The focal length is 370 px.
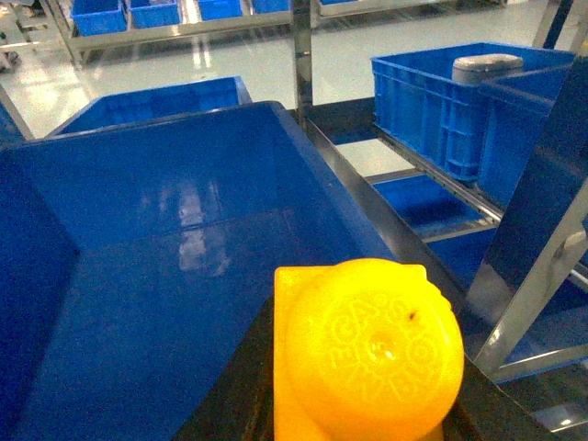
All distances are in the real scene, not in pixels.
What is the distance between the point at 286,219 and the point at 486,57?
62.7 centimetres

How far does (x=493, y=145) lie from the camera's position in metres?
0.557

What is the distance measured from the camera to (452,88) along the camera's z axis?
608 millimetres

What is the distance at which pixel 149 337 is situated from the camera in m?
0.415

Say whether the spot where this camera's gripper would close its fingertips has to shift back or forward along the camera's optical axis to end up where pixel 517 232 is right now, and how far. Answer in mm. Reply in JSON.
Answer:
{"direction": "forward", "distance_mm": 143}

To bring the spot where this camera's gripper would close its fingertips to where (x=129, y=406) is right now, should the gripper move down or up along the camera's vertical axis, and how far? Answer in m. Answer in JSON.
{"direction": "down", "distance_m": 0.148}

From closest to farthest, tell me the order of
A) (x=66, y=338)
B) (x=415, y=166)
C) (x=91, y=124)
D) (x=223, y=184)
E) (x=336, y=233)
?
(x=336, y=233) → (x=66, y=338) → (x=223, y=184) → (x=91, y=124) → (x=415, y=166)

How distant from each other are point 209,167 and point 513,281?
1.315ft

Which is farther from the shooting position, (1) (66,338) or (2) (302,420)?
(1) (66,338)

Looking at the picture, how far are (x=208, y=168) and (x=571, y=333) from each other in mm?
474

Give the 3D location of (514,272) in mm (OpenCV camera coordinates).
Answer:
(147, 30, 256)

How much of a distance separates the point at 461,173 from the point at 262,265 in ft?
1.302

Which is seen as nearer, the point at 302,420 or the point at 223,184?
the point at 302,420

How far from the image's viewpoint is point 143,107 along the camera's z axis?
2.849 ft

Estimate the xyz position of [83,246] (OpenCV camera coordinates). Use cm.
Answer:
(-32.1, 2.6, 54.0)

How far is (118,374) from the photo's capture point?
0.381 meters

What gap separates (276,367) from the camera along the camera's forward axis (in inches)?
2.82

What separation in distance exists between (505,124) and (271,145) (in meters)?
0.332

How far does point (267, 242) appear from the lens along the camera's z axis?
52.2cm

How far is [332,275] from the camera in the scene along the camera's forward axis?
0.069m

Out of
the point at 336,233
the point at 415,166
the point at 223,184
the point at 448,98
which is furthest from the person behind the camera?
the point at 415,166

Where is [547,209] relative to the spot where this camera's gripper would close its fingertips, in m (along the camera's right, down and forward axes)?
(0.136, -0.035, 0.118)

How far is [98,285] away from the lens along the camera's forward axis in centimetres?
48.5

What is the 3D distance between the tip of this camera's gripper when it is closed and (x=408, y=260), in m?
0.384

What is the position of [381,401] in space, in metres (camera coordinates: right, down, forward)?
(0.012, 0.026, 0.056)

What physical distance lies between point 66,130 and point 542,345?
75.5 centimetres

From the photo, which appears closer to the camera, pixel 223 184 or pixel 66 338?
pixel 66 338
